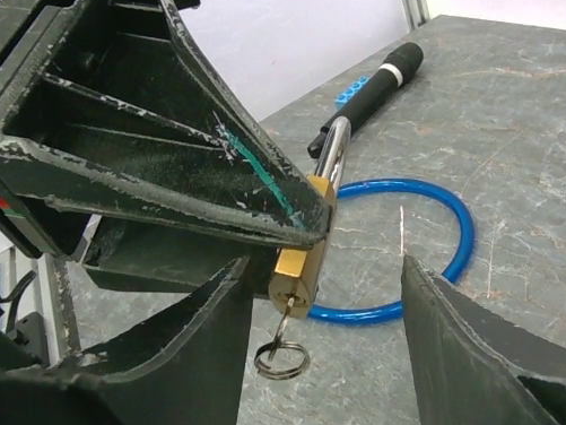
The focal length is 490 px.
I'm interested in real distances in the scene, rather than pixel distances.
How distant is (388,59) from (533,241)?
0.36 m

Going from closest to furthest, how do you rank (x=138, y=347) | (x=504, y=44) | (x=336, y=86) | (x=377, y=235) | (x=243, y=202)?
(x=138, y=347)
(x=243, y=202)
(x=377, y=235)
(x=504, y=44)
(x=336, y=86)

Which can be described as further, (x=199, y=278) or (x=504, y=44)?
(x=504, y=44)

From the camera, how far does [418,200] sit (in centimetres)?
47.0

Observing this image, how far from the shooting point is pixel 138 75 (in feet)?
0.48

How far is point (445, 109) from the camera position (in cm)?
57.5

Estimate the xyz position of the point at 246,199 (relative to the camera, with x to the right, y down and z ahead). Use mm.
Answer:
(-9, -3, 127)

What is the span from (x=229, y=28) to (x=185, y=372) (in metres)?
0.74

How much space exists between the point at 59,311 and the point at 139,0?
19.25 inches

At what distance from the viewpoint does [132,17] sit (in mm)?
151

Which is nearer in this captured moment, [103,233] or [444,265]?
[103,233]

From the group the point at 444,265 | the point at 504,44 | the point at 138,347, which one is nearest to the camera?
the point at 138,347

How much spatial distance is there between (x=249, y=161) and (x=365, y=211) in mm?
368

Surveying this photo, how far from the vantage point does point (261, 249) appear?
15.4 centimetres

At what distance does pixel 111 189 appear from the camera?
0.12 meters

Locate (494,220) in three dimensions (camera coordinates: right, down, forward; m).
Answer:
(0.185, 0.007, 0.410)

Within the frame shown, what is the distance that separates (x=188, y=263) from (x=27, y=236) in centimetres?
4.8

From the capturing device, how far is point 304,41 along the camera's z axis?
0.81 metres

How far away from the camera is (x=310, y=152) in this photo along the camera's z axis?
0.59 metres

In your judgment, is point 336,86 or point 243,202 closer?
point 243,202

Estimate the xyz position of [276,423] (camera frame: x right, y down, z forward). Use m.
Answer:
(-0.004, 0.150, 0.349)

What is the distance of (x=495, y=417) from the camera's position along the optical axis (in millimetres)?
61

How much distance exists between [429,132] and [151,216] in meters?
0.48
